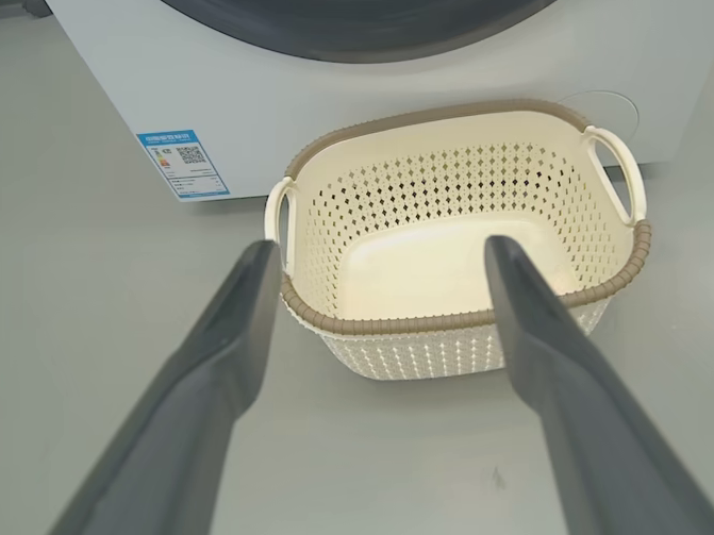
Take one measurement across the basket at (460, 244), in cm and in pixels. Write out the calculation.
Real size ≈ 23.9 cm
Endpoints: (436, 110), (483, 370)
Apparent size = √((483 - 436)² + (370 - 110)²) = 264 px
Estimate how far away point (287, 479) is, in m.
0.432
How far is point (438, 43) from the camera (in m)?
0.404
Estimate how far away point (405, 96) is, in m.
0.498
